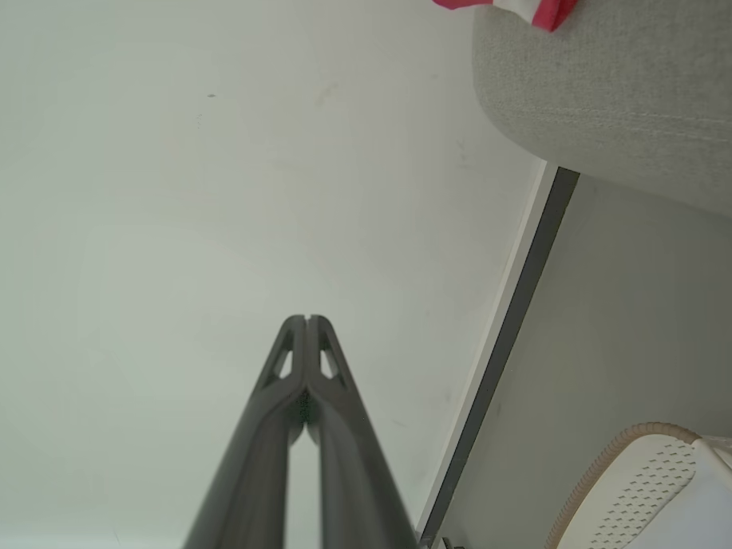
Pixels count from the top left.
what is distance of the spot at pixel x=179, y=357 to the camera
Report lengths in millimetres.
694 millimetres
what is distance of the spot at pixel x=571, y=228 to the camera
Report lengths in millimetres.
715 millimetres
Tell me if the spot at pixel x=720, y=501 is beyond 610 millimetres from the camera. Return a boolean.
false
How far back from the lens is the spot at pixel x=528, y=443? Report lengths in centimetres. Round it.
76 centimetres
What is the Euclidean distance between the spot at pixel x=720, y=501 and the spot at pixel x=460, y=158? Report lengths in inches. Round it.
21 inches
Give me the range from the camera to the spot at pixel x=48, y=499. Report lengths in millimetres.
766 millimetres
